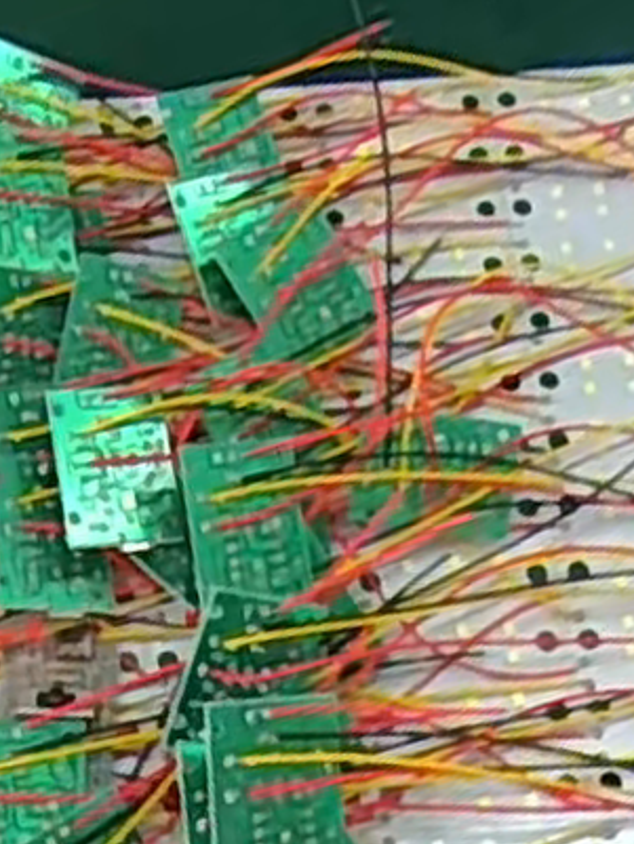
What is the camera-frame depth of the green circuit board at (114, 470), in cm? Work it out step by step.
Edge pixels: (107, 388), (107, 550)
True size parallel to the image plane ~ 3.5 cm
Size in the image = 550 - 388 = 162 px
Focal length ~ 1480 px
Depth = focal length * true size / size in the image = 1480 * 3.5 / 162 = 32.0 cm
